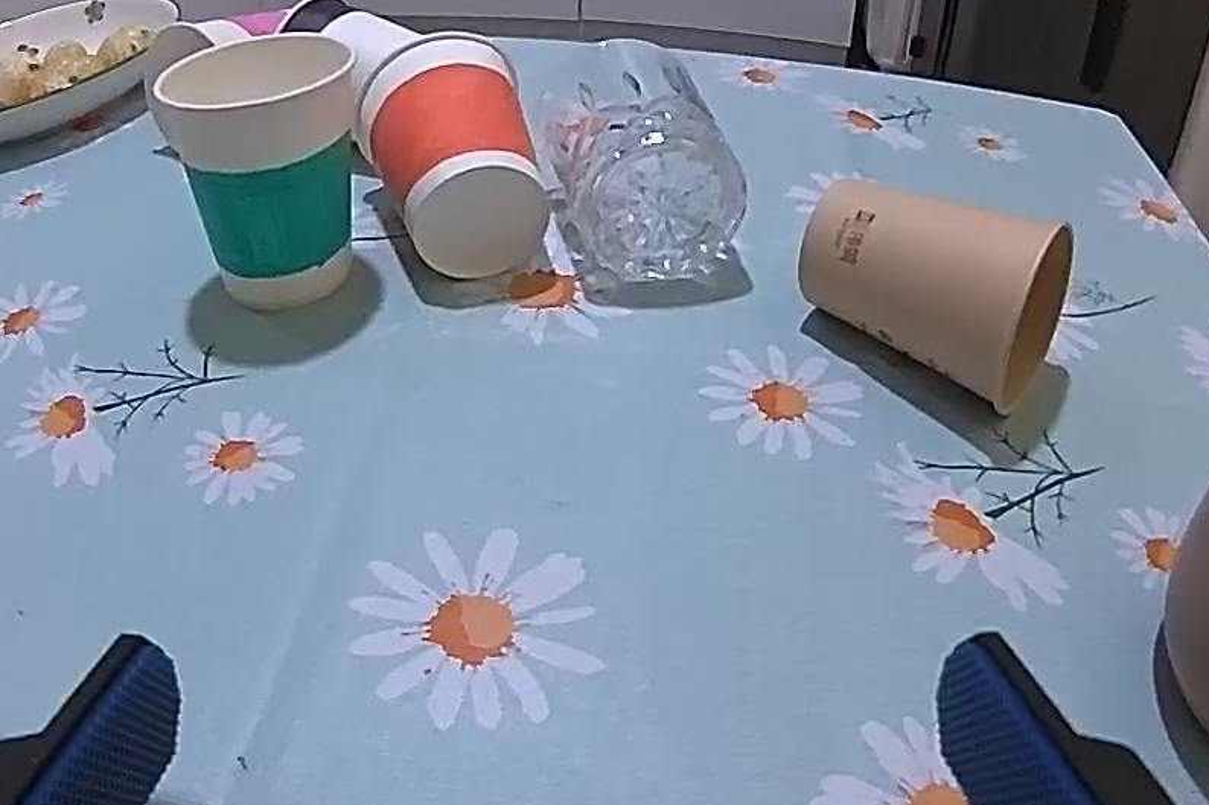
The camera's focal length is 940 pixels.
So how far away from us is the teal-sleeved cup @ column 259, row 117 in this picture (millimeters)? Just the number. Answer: 296
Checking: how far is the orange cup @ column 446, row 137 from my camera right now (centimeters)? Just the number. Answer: 34.9
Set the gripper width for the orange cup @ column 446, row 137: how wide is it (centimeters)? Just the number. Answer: 6.0
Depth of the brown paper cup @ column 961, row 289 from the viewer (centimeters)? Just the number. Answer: 28.5
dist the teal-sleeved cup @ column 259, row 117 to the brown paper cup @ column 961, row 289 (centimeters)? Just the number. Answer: 24.0
